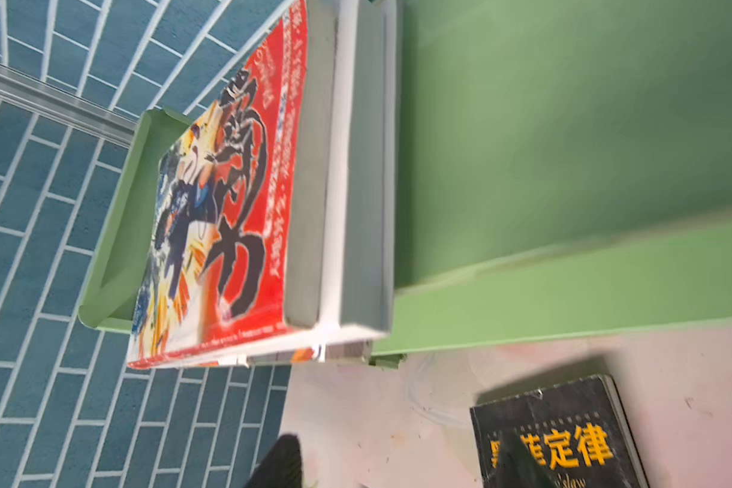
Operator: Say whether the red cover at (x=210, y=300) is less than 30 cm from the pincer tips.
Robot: Yep.
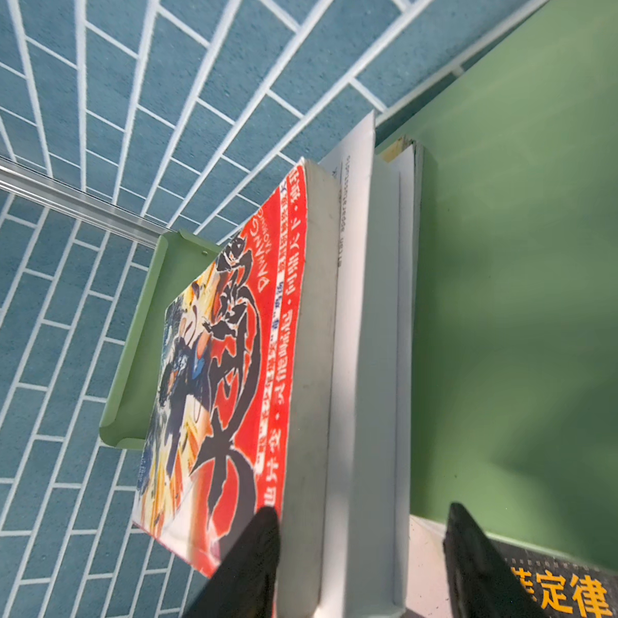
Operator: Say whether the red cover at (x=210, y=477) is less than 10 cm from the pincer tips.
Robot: Yep.
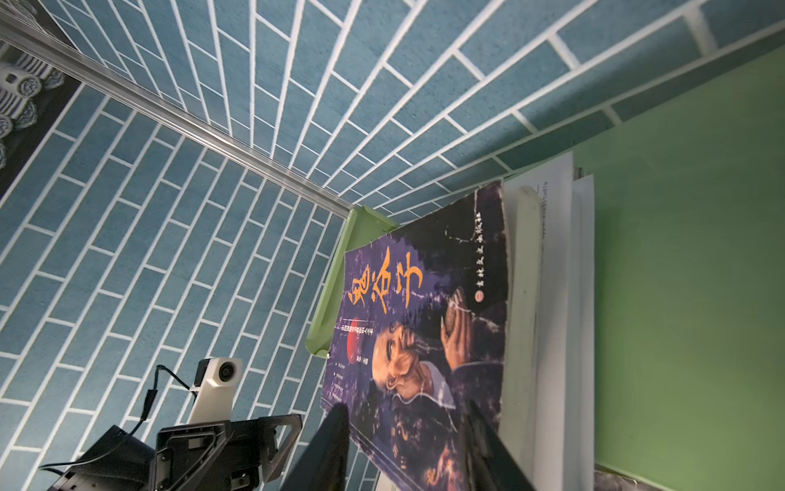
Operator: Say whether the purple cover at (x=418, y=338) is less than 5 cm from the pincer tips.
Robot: Nope.
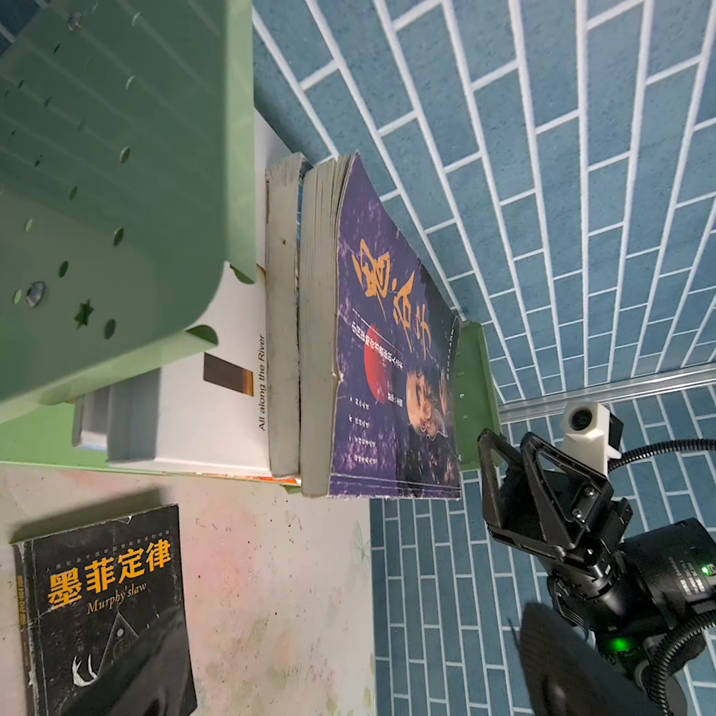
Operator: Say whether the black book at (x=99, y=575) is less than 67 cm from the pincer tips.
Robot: Yep.
